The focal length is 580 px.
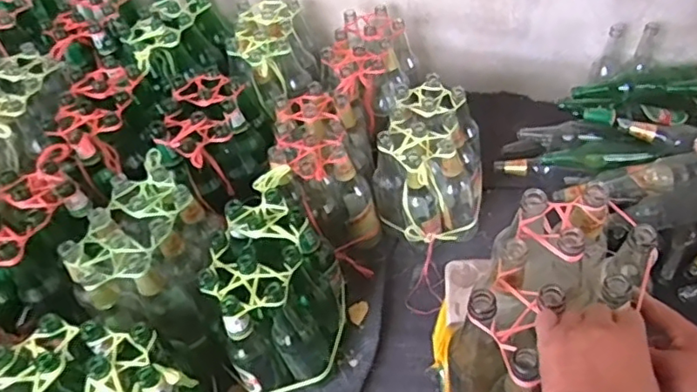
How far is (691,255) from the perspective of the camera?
3.521 ft

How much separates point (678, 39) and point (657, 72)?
5.73 inches

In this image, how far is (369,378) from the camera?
104.5cm

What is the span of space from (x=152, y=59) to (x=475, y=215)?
786 mm

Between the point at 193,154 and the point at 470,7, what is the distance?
680 millimetres

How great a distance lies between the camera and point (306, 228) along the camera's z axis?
0.965 meters

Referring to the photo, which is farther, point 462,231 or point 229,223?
point 462,231

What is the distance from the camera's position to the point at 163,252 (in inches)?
39.15

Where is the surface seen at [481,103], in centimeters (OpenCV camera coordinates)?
(33.2, -23.1, 140.5)

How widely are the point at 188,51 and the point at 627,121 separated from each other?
988 millimetres

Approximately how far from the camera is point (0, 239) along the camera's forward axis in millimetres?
1013

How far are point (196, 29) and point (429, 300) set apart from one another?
32.44 inches

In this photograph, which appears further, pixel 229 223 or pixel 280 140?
pixel 280 140

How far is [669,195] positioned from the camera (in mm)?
1071

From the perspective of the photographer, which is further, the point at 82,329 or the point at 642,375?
the point at 82,329

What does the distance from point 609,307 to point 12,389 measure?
0.764 metres

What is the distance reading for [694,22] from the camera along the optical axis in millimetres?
1200

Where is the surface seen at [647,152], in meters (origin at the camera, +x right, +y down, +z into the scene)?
(0.653, -0.095, 1.192)

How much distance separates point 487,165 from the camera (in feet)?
4.219

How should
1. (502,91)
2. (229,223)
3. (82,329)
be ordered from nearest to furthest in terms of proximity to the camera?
1. (82,329)
2. (229,223)
3. (502,91)

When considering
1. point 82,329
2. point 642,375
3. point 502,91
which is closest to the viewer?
point 642,375

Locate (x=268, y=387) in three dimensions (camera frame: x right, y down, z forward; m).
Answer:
(-0.124, 0.309, 0.989)

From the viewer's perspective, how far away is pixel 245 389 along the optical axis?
101.7 cm
